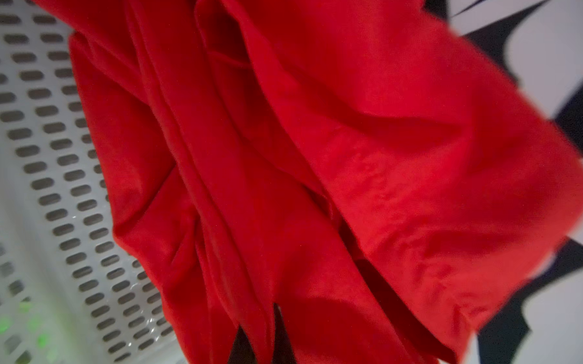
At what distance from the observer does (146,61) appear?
91 millimetres

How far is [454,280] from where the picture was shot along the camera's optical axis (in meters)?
0.102

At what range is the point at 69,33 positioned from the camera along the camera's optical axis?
10.7cm

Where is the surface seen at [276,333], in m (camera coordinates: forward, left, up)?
(0.073, 0.005, -0.048)

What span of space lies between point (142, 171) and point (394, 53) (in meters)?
0.131

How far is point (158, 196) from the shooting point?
0.390ft

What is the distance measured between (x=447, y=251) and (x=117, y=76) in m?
0.173

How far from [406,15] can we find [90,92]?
0.151 meters

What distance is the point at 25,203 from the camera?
0.338 feet

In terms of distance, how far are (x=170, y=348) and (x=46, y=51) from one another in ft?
0.621

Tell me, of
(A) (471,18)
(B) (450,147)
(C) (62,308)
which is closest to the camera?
(B) (450,147)

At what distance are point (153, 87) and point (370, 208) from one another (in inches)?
4.12

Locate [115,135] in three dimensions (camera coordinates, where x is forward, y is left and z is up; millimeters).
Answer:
(110, 95, 24)

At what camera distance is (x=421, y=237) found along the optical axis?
100mm

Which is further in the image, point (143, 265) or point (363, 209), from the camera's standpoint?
point (143, 265)

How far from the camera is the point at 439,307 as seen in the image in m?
0.107

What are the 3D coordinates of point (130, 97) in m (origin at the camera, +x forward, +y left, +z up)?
(0.111, 0.087, 0.043)

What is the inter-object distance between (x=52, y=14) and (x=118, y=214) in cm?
9.2

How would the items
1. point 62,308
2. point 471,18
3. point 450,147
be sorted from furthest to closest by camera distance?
point 471,18 > point 62,308 > point 450,147

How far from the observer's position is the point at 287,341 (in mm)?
70

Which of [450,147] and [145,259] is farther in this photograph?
[145,259]

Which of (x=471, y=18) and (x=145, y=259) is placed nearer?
(x=145, y=259)

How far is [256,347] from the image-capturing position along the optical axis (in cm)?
6.9
